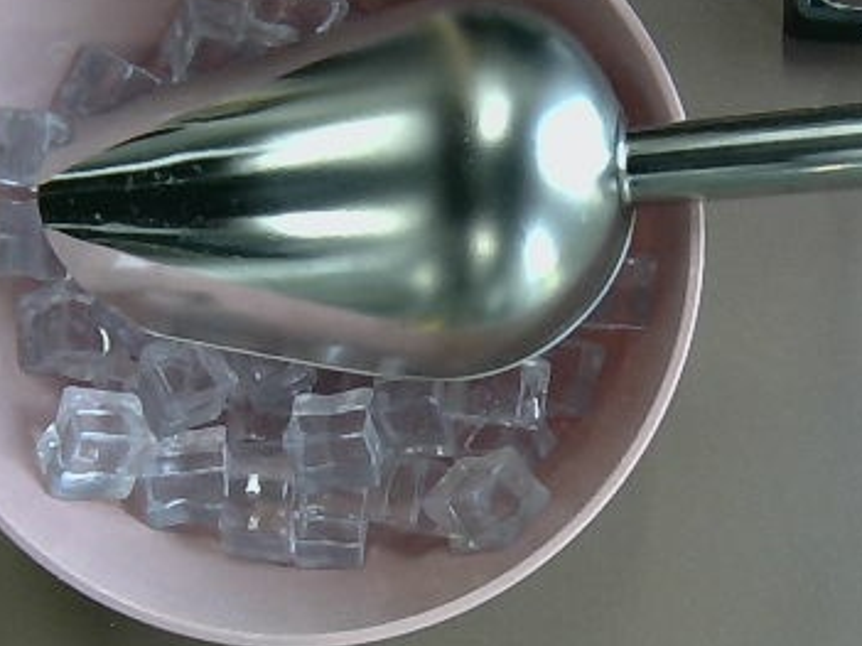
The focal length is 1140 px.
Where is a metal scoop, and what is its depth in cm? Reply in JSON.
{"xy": [399, 207], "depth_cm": 26.5}
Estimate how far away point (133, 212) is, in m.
0.281
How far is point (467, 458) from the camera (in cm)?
31.3
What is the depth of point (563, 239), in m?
0.265
